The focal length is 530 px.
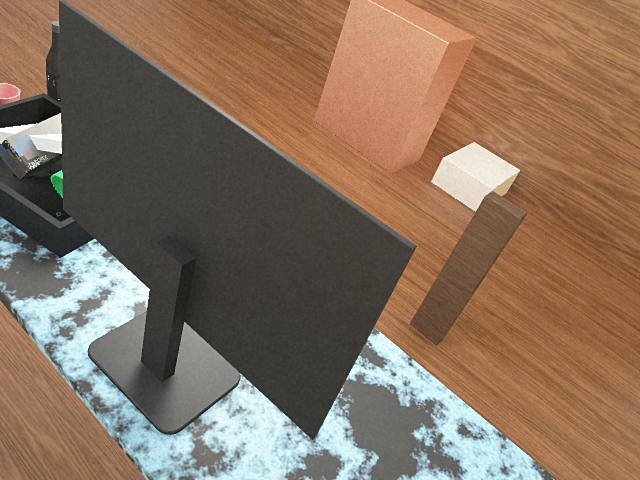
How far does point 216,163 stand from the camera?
63.2cm

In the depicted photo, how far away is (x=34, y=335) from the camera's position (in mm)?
892

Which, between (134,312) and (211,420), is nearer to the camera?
(211,420)

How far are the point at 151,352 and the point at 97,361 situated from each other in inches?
3.73

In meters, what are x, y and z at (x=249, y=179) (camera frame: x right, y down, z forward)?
(-0.080, -0.069, 0.608)

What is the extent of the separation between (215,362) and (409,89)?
262.8cm

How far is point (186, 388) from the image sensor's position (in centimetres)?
88.0

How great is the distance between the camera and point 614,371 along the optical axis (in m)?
2.640

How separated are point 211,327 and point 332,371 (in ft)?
0.709

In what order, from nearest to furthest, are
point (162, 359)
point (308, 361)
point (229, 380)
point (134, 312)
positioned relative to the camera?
point (308, 361) < point (162, 359) < point (229, 380) < point (134, 312)

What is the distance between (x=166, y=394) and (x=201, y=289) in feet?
0.740

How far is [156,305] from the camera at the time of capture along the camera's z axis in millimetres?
791

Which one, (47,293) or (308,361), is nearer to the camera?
(308,361)

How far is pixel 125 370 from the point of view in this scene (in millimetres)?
873

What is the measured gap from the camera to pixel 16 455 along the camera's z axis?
158.3 cm

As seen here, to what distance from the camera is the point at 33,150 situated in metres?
1.056

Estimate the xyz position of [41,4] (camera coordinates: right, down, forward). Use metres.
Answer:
(-2.046, -1.730, 3.927)

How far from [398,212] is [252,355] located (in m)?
2.522

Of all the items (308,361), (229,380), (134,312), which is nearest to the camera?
(308,361)

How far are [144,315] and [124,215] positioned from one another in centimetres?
23.9

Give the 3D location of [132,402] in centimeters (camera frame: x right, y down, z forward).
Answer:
(-29.5, 25.5, 84.0)

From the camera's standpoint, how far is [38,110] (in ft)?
4.234
